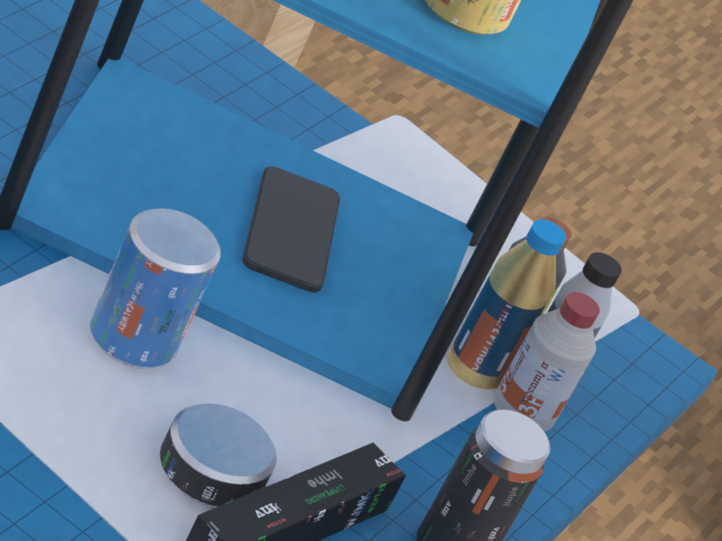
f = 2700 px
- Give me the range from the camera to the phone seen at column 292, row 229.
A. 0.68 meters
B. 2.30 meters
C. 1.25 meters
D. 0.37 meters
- B
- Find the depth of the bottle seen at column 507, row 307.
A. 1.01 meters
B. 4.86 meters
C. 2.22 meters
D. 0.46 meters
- C
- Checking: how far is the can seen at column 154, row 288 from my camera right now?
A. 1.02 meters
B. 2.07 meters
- B
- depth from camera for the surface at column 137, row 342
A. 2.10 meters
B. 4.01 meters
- A
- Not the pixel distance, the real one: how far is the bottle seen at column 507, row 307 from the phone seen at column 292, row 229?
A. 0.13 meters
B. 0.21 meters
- B
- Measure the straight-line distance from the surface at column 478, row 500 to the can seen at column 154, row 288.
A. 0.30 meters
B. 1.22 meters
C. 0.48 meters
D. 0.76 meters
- A
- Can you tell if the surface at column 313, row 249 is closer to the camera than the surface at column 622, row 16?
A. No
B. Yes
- A
